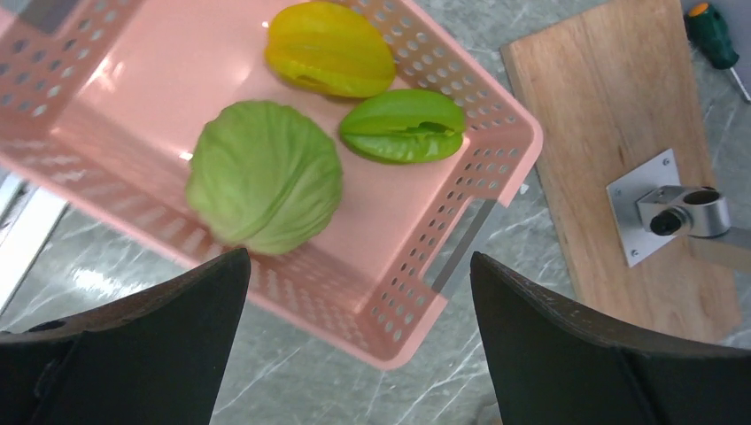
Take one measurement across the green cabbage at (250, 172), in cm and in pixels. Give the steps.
Physical size: about 9.2 cm
Edges: (193, 156), (340, 199)
Size in the image = sqrt((340 - 193)^2 + (199 - 156)^2) = 153 px
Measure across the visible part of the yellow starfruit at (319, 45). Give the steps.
Physical size: about 9.5 cm
Edges: (268, 32), (396, 66)
Size in the image = sqrt((396 - 268)^2 + (66 - 32)^2) = 132 px
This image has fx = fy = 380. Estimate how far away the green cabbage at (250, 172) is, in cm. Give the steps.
Distance = focal length * physical size / size in the image = 380 * 9.2 / 153 = 22.8 cm
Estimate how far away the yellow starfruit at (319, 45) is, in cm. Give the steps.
Distance = focal length * physical size / size in the image = 380 * 9.5 / 132 = 27.3 cm
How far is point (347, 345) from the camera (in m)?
0.253
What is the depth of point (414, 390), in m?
0.368
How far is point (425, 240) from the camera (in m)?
0.319
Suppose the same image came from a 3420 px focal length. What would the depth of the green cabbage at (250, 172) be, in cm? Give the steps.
Distance = focal length * physical size / size in the image = 3420 * 9.2 / 153 = 205.6 cm
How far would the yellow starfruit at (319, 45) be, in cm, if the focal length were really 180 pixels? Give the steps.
Distance = focal length * physical size / size in the image = 180 * 9.5 / 132 = 13.0 cm
